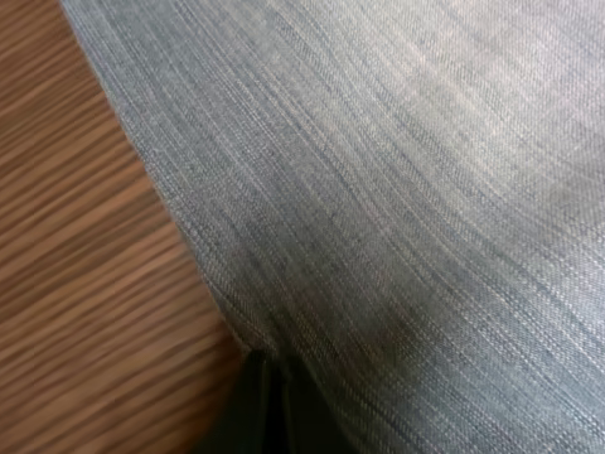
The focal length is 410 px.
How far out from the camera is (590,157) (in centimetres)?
10.6

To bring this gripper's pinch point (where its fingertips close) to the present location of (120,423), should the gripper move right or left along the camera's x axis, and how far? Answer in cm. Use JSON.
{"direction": "left", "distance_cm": 4.1}

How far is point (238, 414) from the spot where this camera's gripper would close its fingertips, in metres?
0.03

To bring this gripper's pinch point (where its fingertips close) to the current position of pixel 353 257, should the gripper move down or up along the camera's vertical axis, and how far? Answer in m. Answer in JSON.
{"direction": "up", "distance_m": 0.026}

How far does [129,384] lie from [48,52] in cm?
10.3

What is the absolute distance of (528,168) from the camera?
4.18 inches

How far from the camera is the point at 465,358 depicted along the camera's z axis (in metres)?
0.10

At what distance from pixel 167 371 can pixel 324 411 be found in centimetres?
5.6

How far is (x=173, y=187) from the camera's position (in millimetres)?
112

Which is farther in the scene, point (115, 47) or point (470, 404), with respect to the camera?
point (115, 47)

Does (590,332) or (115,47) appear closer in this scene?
(590,332)

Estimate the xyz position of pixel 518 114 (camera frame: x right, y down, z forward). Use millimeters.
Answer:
(55, -29, 108)

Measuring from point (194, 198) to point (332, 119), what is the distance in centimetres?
4.3

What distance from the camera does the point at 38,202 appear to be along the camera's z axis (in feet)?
0.38

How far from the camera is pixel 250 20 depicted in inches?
4.63

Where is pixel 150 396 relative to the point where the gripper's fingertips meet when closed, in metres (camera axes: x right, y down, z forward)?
(-0.033, 0.010, 0.009)

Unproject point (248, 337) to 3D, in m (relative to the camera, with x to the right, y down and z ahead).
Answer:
(-0.014, 0.028, 0.105)

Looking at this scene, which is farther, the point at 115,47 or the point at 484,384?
the point at 115,47

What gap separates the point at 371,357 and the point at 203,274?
4.8 cm

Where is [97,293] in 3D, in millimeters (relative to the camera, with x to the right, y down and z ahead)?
(-57, 18, 109)

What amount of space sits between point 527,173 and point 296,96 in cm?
6.3

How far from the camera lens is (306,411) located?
0.07 metres

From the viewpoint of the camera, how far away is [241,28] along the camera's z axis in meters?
0.12

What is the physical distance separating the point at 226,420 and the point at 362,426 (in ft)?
0.16

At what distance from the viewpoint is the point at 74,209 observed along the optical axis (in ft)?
0.37
